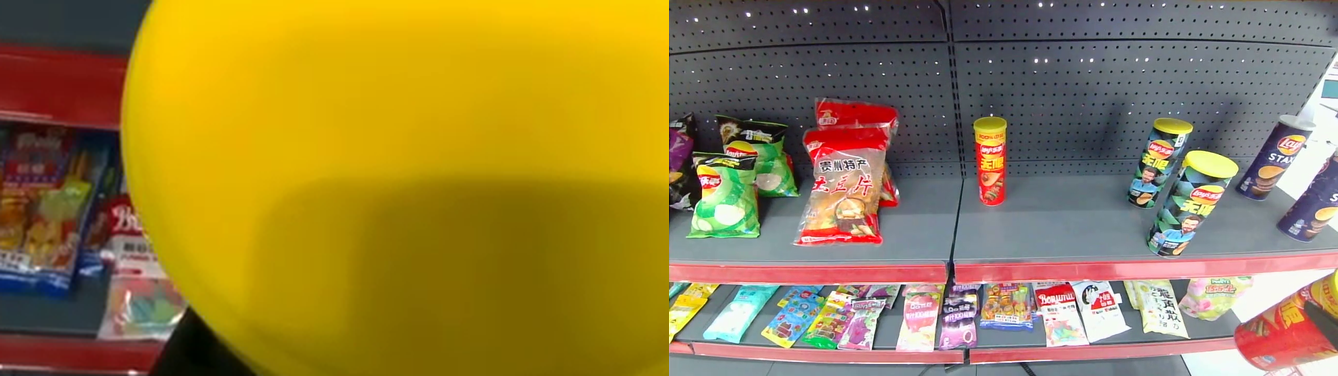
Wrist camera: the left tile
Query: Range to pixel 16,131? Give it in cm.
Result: Approximately 77.1 cm.
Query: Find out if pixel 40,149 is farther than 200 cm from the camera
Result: nope
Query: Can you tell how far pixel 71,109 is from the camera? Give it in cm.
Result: About 36.3 cm from the camera.
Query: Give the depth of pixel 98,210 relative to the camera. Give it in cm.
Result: Depth: 73.8 cm.
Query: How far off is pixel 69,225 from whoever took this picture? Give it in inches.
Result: Looks like 28.3 in.
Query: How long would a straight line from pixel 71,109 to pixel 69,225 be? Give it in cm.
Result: Somewhere around 39.3 cm.
